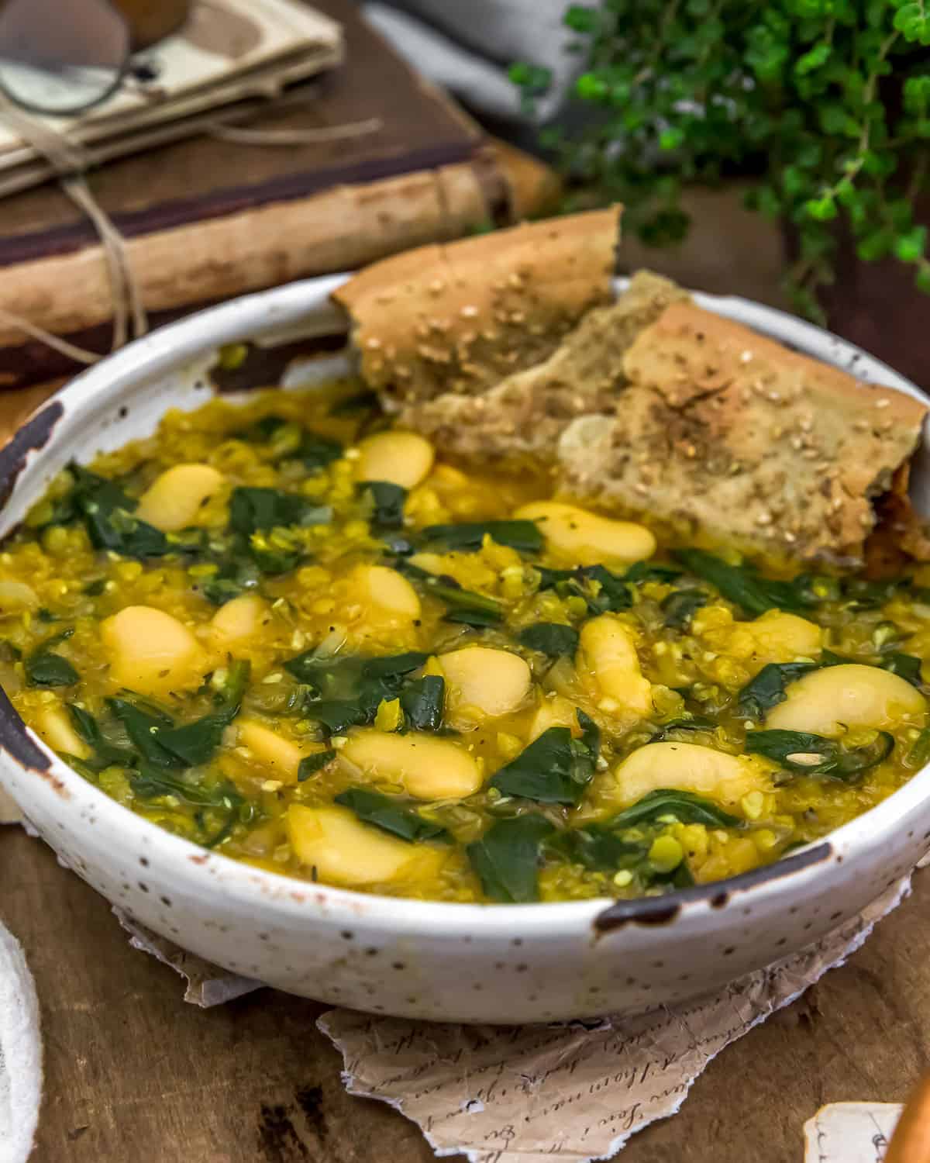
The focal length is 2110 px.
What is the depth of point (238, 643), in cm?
42.6
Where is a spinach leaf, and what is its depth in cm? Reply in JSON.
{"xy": [818, 746], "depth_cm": 40.0}
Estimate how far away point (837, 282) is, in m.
0.533
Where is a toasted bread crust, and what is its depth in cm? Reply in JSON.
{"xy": [478, 305], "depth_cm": 49.3}
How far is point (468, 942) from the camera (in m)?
0.345
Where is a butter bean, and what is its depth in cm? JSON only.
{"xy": [690, 772], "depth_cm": 38.9}
